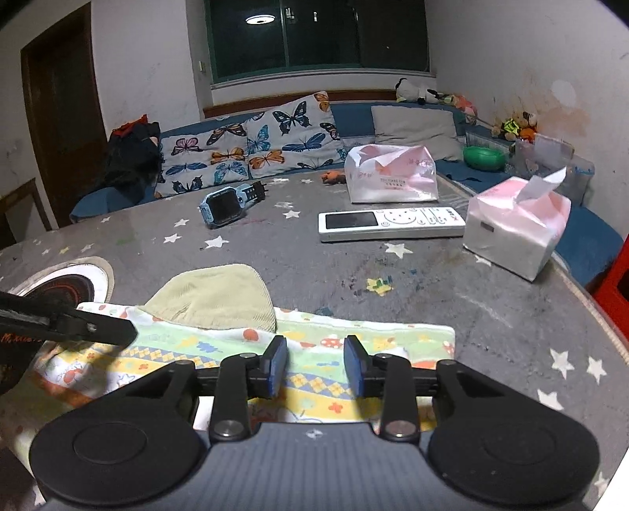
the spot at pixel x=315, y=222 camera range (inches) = 13
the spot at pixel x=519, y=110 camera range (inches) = 53
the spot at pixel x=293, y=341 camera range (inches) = 7
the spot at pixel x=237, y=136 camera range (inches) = 64
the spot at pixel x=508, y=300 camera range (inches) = 8
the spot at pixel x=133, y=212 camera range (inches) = 18
